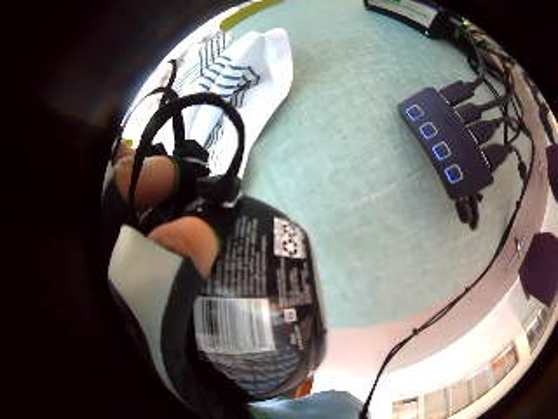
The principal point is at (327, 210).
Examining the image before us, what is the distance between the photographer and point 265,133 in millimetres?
129

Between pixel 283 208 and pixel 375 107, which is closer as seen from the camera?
pixel 375 107

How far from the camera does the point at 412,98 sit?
0.077m

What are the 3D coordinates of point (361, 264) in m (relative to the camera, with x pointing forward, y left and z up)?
(0.147, -0.038, -0.058)

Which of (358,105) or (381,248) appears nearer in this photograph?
(358,105)

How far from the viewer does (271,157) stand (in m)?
0.134

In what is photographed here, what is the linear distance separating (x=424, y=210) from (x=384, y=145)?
7.1 centimetres

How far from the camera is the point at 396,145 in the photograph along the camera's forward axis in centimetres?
10.7

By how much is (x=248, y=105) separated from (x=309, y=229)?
159mm

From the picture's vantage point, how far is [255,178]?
144mm

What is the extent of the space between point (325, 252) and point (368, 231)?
0.171 feet

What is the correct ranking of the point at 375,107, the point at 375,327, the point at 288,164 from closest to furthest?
the point at 375,107 < the point at 288,164 < the point at 375,327

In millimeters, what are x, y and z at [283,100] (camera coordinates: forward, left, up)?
(115, 46, 116)

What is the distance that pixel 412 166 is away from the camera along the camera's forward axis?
10.9cm

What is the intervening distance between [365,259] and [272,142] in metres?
0.156

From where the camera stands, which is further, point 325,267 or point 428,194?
point 325,267

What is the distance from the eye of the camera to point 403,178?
11.4cm

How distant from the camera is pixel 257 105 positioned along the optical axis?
113mm

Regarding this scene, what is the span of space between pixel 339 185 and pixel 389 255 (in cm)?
9.0

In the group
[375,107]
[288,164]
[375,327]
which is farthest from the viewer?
[375,327]

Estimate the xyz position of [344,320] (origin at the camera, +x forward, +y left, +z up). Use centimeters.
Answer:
(18.7, -2.8, -17.7)

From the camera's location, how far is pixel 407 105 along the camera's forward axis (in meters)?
0.081

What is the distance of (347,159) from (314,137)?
38 millimetres
